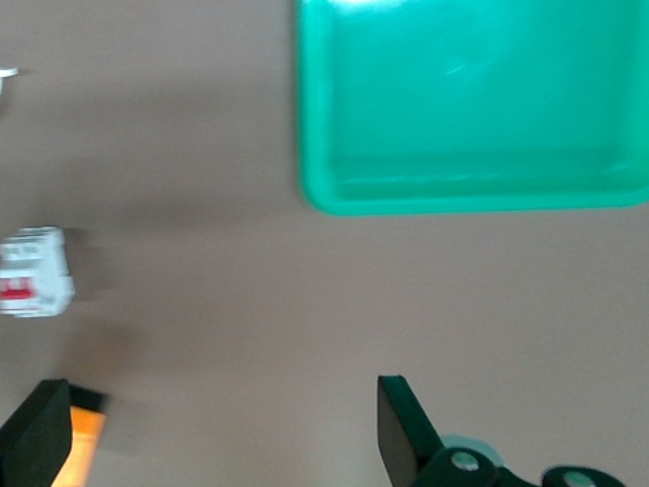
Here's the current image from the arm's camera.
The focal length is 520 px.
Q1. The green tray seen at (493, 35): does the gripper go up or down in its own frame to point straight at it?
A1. up

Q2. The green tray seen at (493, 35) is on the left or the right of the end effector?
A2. right

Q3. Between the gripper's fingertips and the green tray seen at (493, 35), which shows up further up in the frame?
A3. the green tray seen at (493, 35)

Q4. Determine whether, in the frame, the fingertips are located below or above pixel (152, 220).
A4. below

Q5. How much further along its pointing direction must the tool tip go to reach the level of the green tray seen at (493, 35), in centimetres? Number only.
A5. 31.0

